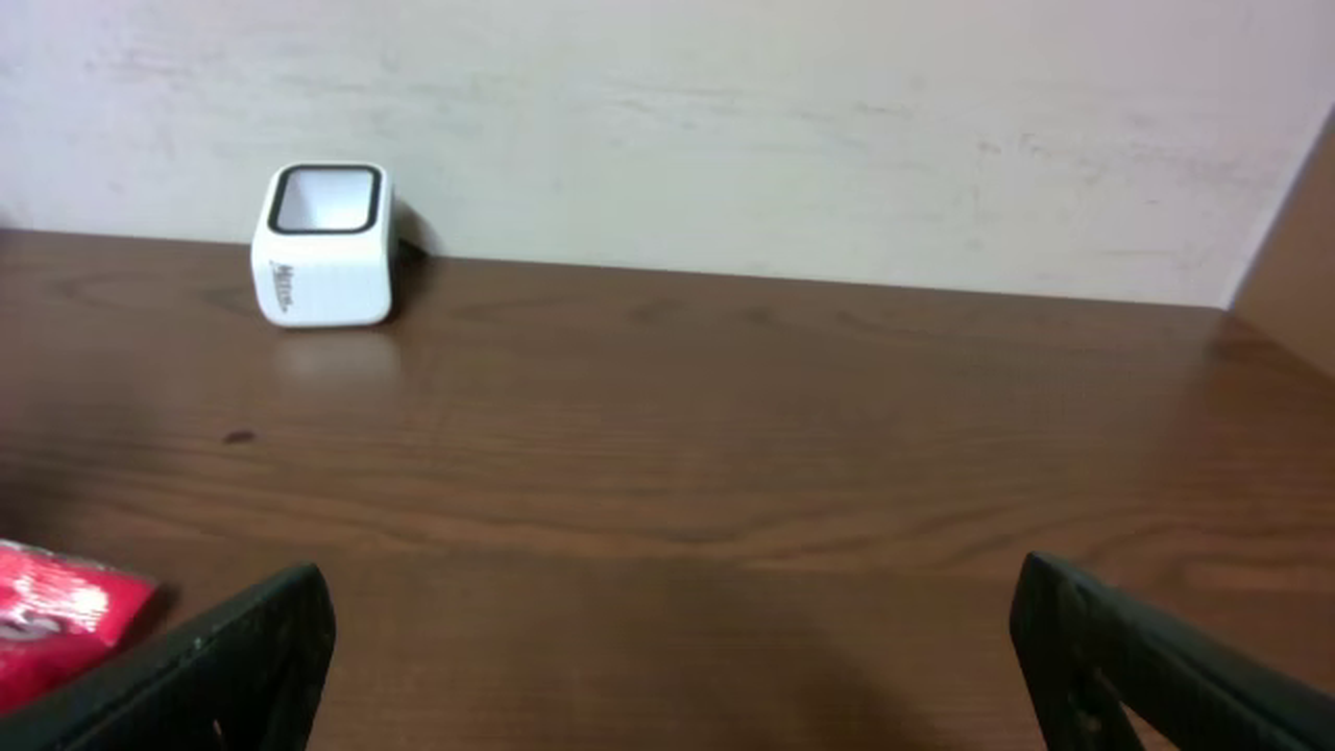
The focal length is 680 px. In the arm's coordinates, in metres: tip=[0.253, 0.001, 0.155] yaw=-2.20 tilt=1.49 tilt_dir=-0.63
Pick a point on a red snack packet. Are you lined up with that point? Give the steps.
Red snack packet: pixel (71, 601)
Where the gripper would land, going straight down: below the image
Error right in the image ≈ -0.222 m
Error up in the image ≈ 0.114 m
Image right, in the arm's axes = (cos(yaw), sin(yaw)) = (cos(-2.20), sin(-2.20)) = (-0.589, -0.808)
Image up, in the arm's axes = (-sin(yaw), cos(yaw)) = (0.808, -0.589)
Move = error right * image right + error up * image up = -0.222 * (-0.589, -0.808) + 0.114 * (0.808, -0.589) = (0.223, 0.112) m
Goal = tip + move = (0.253, 0.001) + (0.223, 0.112) = (0.476, 0.113) m
Distance to move = sqrt(0.223^2 + 0.112^2) = 0.250 m
Lined up (within 0.02 m)? 0.250 >= 0.02, so no
